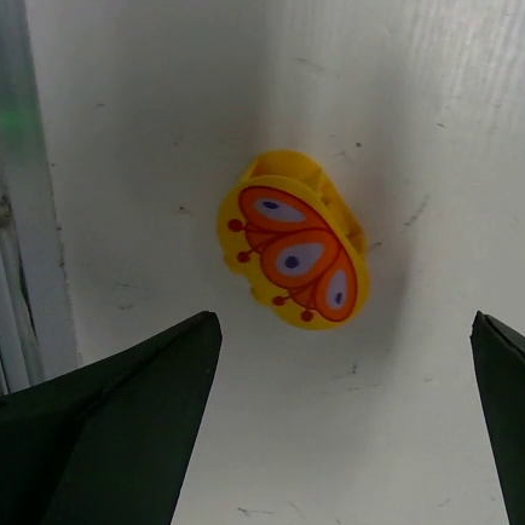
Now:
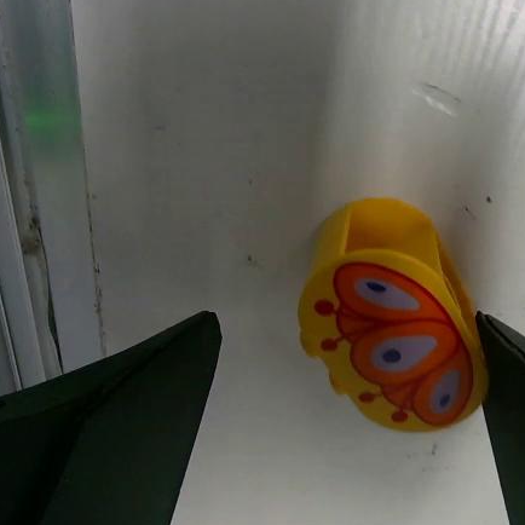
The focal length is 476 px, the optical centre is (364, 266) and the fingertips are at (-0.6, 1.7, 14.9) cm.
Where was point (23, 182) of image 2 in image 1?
out of view
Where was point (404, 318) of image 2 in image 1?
[296, 229]
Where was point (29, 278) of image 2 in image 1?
[2, 251]
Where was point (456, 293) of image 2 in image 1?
[345, 220]
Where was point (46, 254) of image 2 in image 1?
[16, 227]
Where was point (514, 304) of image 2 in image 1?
[394, 230]
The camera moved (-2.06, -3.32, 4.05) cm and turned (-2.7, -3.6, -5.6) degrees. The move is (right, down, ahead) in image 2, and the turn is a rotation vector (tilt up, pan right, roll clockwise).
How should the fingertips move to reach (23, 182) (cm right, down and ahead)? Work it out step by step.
Match in image 1: out of view, so can't triangulate
Estimated depth ≈ 13.5 cm
Right of the camera = (x - centre x) · depth / focal length = (23 - 364) · 13.5 / 476 = -9.7 cm
Down from the camera = (y - centre y) · depth / focal length = (182 - 266) · 13.5 / 476 = -2.4 cm
From the fingertips = (right, down, depth) - fingertips = (-9.7, -2.4, 13.5) - (-0.6, 1.7, 14.9) = (-9.1, -4.1, -1.4) cm
Is that point where the fingertips would close? no
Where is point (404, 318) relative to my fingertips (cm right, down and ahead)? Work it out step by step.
Match in image 1: (296, 229)
Lens distortion: small
With the camera's turn undone = (296, 229) rotated by (2.7, 3.6, 5.6) degrees = (331, 202)
Parallax in y = 202 - 318 = -116 px
Pixels from centre = 202 - 266 = -64 px
Depth = (focal length · move down - pixels from centre · move ahead) / parallax = (476 · (-3.32) - (-64) · 4.05) / (-116) = (-1580.32 - (-259.2)) / (-116) = -1321.12 / (-116) = 11.4 cm
Right of the camera = (x - centre x) · depth / focal length = (404 - 364) · 11.4 / 476 = 1.0 cm
Down from the camera = (y - centre y) · depth / focal length = (318 - 266) · 11.4 / 476 = 1.2 cm
From the fingertips = (right, down, depth) - fingertips = (1.0, 1.2, 11.4) - (-0.6, 1.7, 14.9) = (1.6, -0.5, -3.5) cm
Is that point where the fingertips would close? no
